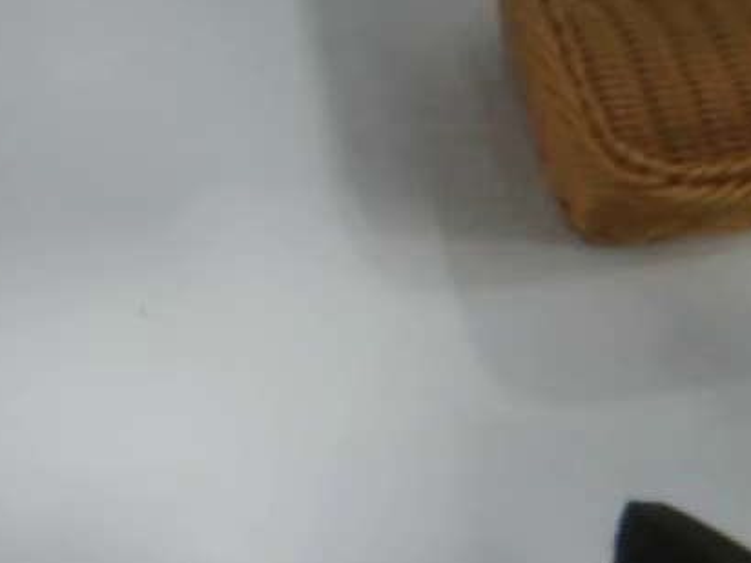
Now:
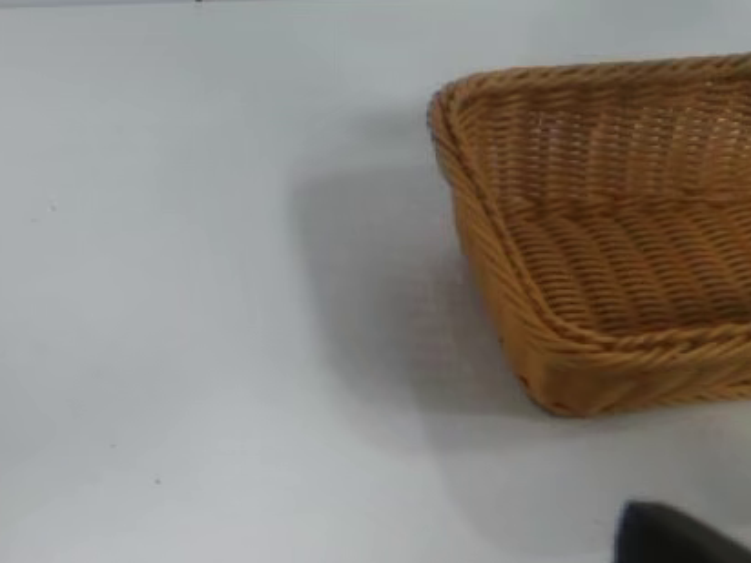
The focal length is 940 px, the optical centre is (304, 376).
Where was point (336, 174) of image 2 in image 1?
out of view
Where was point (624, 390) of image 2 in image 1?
[681, 225]
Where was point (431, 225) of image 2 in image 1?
[466, 2]
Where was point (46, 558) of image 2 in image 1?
[30, 399]
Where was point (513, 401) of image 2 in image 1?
[548, 225]
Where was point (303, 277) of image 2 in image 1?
[315, 68]
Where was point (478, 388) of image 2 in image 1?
[510, 209]
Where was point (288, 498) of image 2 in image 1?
[295, 335]
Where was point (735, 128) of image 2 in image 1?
out of view
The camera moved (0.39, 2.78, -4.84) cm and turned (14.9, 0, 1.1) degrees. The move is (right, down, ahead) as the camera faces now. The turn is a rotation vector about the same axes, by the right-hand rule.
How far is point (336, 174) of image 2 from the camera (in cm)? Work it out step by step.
In image 1: out of view, so can't triangulate
Depth ≈ 56.4 cm
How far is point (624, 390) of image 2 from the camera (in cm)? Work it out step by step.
In image 1: (681, 225)
Lens distortion: small
With the camera's turn undone = (681, 225) rotated by (-14.9, 0, -1.1) degrees = (677, 464)
Shift in y = 464 - 390 = 74 px
Pixels from centre = 464 - 376 = 88 px
Depth = (focal length × move down - pixels from centre × move ahead) / shift = (940 × 2.78 - 88 × (-4.84)) / 74 = (2613.2 - (-425.92)) / 74 = 3039.12 / 74 = 41.1 cm
